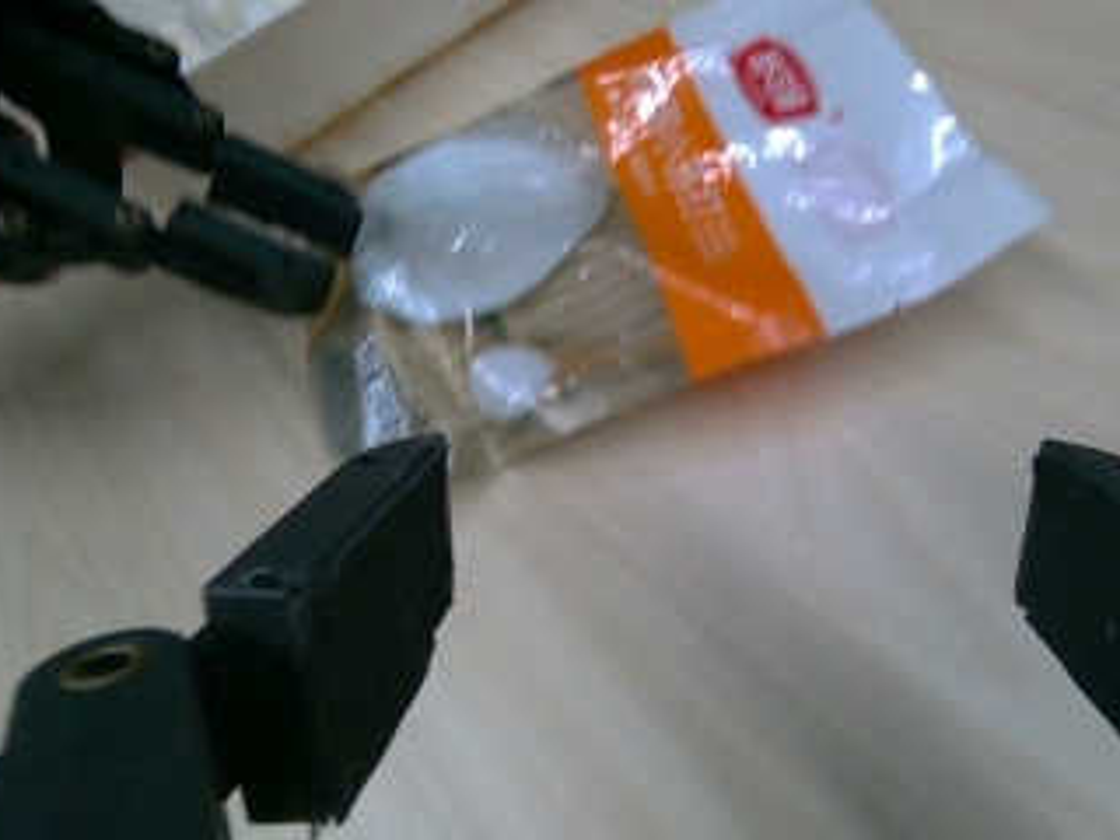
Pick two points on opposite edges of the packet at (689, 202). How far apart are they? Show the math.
Physical size ≈ 20.6 cm
Opposite edges: (314, 347), (944, 104)
Apparent size = √((944 − 314)² + (347 − 104)²) = 675 px
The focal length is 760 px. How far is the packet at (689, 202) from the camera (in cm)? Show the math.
Distance from the camera = focal length × physical size ÷ apparent size = 760 × 20.6 ÷ 675 = 23.2 cm
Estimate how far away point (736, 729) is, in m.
0.168
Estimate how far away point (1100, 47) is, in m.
0.260
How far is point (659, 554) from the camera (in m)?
0.193
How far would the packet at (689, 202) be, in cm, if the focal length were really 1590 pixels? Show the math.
Distance from the camera = focal length × physical size ÷ apparent size = 1590 × 20.6 ÷ 675 = 48.5 cm
